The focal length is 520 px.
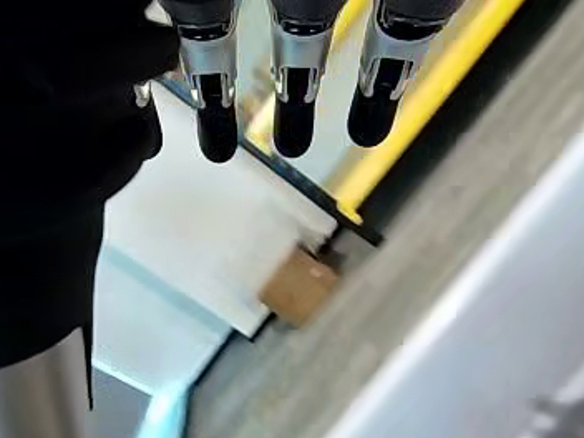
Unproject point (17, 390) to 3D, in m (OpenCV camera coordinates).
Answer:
(-0.035, 0.022, 0.065)

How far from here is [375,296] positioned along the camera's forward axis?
1.128 meters

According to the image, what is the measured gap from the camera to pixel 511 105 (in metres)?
1.130

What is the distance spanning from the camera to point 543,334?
23.7 centimetres

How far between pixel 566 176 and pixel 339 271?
1.139 meters

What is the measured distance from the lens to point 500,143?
1.081 m

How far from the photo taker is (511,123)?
108.8 cm

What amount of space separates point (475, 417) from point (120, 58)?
0.232 m

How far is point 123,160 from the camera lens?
61 mm

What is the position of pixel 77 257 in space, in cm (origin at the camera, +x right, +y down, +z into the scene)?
(-2.6, 0.5, 6.2)

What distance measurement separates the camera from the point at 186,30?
0.431 ft

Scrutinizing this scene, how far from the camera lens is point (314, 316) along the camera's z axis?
4.312 feet

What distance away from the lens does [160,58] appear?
0.061 metres

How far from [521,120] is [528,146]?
0.325ft

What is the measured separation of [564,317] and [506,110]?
1001 mm

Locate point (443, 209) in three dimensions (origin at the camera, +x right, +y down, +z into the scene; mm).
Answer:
(317, -18, 1110)
